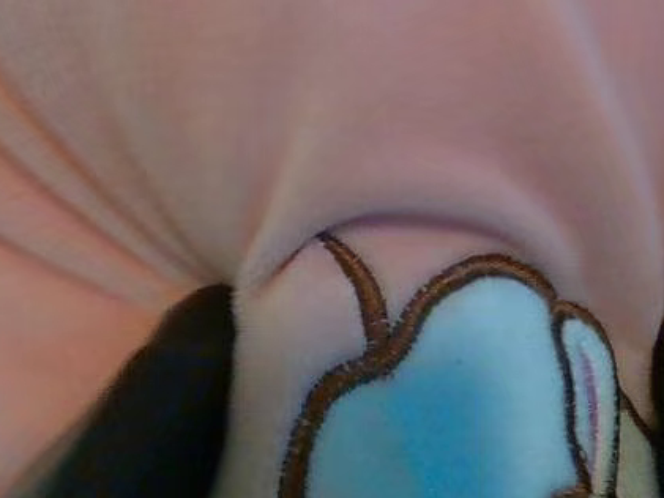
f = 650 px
what's the real distance pixel (207, 330) to pixel (60, 331)
[cm] Digits only.
Answer:
3.2
How far from the camera would you say pixel (256, 44) is (cm)? Digits only.
Answer:
7.3
Does the camera see pixel (221, 364) at a greater distance than pixel (60, 331)?
Answer:
No.
Pixel (273, 196) is it farther from camera than pixel (11, 306)?
Answer:
No.
What's the 3D distance pixel (652, 126) to pixel (11, 306) (cm)? Digits only.
Answer:
9.3
